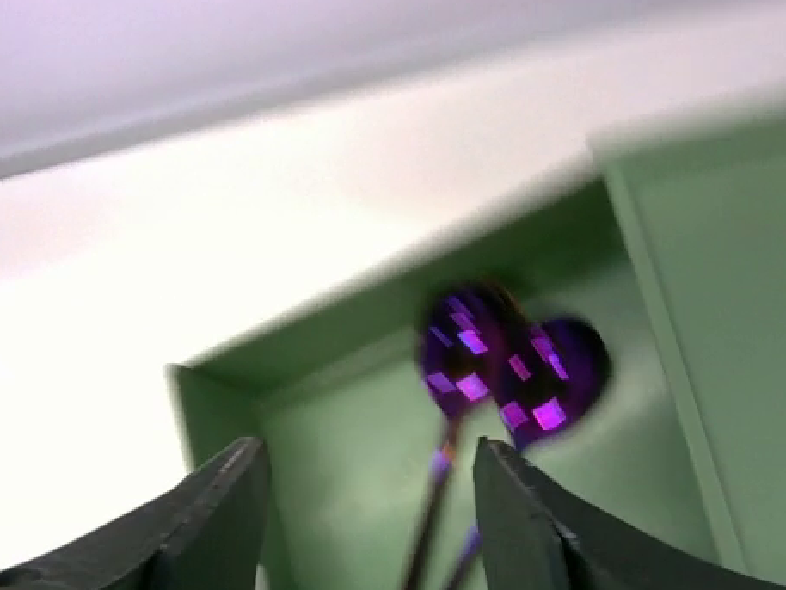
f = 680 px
- the green container at column 325, row 386 left-right offset: left: 0.021 meters
- fingertip plane to the green container at column 325, row 386: 0.126 meters
